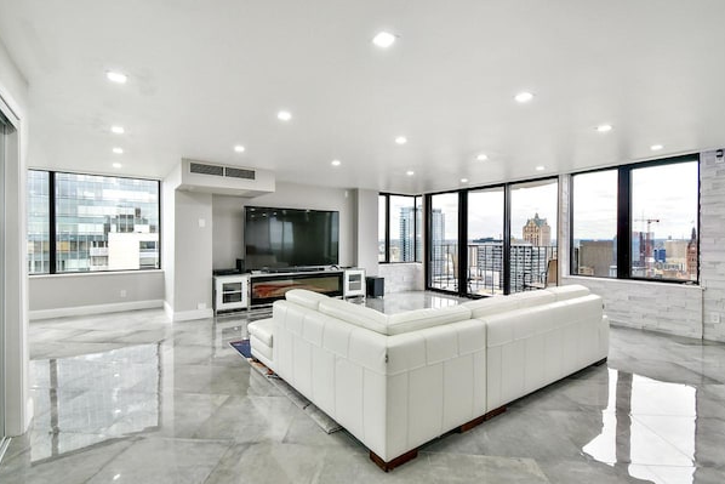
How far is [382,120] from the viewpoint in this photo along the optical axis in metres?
3.36

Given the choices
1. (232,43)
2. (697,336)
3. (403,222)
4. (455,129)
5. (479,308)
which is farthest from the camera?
(403,222)

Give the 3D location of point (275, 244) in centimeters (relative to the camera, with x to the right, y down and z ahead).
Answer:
(-162, 5, 641)

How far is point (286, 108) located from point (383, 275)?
5756mm

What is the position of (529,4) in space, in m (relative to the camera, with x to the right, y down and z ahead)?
(0.81, -1.15, 1.72)

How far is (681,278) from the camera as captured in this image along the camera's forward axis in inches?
192

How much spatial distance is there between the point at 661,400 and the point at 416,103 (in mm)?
3094

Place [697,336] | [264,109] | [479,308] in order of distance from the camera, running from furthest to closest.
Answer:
[697,336] > [264,109] > [479,308]

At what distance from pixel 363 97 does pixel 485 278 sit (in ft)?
18.6

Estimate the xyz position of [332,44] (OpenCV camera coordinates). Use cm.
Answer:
(-18, -116, 205)

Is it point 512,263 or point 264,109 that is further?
point 512,263

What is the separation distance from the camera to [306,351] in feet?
8.19

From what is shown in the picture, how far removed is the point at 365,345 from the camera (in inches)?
76.4

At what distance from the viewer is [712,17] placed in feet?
6.02

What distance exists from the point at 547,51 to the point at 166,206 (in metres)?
6.00

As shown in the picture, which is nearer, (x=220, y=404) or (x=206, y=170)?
(x=220, y=404)

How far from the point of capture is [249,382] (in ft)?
9.95

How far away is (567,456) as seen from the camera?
204 cm

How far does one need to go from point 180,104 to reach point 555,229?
590cm

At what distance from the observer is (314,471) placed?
1871 mm

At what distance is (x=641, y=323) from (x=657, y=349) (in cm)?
109

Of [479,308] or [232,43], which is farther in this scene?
[479,308]

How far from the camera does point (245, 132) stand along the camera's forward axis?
372 centimetres
